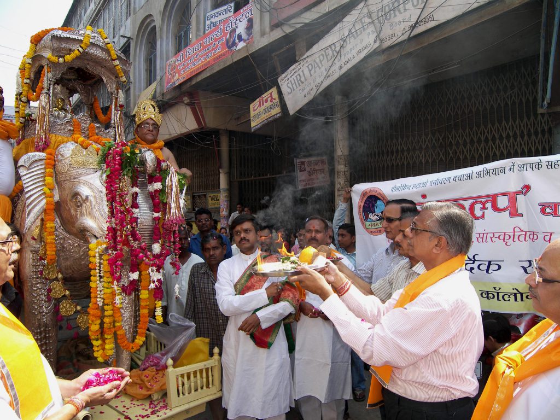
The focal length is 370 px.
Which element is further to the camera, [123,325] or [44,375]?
[123,325]

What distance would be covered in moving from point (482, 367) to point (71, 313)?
3585 mm

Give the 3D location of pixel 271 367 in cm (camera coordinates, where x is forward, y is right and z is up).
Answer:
(313, -7, -132)

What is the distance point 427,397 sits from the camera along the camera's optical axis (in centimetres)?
187

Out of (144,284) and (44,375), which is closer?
(44,375)

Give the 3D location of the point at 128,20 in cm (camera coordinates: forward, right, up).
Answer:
(1523, -623, 777)

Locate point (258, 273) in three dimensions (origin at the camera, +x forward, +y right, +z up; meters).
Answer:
(2.24, -0.13, -0.38)

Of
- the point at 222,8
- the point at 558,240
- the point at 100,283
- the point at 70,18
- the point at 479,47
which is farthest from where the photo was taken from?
the point at 70,18

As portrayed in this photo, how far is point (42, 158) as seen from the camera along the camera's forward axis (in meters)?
3.29

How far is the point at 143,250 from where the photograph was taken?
3.04 meters

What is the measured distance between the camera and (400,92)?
689 centimetres

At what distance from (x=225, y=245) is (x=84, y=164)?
1.93 m

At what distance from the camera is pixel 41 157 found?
3.28 meters

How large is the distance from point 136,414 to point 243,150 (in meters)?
9.13

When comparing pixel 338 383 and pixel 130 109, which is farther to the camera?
pixel 130 109

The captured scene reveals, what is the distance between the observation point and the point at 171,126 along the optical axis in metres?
12.1

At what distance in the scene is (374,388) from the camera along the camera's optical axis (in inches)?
88.8

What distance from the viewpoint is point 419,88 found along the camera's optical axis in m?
6.83

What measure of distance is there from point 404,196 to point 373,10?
284 cm

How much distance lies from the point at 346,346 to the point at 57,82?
408 cm

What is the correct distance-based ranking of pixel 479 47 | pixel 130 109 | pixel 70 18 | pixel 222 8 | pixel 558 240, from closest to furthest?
pixel 558 240, pixel 479 47, pixel 222 8, pixel 130 109, pixel 70 18

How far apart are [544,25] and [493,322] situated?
3.34 m

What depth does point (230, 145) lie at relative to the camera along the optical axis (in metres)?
11.4
